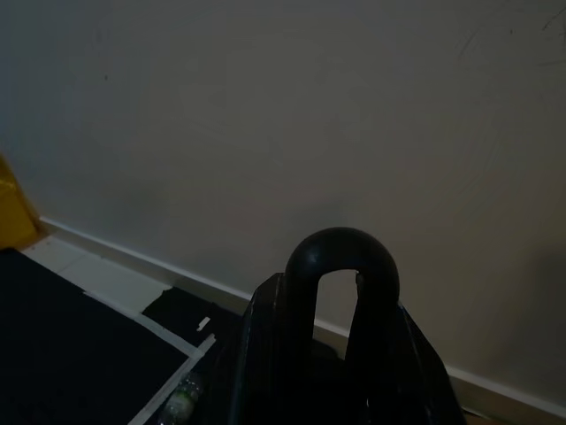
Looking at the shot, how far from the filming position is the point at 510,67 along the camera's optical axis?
0.427m

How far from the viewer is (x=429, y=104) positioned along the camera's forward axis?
0.497 metres

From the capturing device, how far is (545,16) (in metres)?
0.388

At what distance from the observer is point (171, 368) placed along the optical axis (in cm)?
94.1

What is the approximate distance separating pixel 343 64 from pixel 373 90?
2.34 inches

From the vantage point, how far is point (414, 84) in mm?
494

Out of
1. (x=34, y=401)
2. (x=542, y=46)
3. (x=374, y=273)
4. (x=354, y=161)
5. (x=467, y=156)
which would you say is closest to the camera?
(x=374, y=273)

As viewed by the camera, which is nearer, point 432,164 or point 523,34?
point 523,34

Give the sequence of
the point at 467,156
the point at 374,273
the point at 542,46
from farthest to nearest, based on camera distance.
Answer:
the point at 467,156 > the point at 542,46 > the point at 374,273

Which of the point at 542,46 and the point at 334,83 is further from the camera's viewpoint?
the point at 334,83

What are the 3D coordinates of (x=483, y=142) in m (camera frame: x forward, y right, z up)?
(0.487, 0.268, 0.092)

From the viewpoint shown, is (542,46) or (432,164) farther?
(432,164)

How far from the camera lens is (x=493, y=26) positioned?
414mm

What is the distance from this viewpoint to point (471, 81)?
1.494ft

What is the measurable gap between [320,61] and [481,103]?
0.235 m

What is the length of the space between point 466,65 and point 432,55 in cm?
4.4

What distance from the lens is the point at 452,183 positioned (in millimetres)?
539

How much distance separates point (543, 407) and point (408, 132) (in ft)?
1.925

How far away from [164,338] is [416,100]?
0.913 metres

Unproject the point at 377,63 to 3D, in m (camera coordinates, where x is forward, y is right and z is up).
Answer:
(0.505, 0.128, 0.207)

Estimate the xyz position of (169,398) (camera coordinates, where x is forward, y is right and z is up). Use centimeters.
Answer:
(87.2, -28.6, -46.0)

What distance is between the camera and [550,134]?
0.441 meters

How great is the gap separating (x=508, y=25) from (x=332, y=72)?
23.0 cm
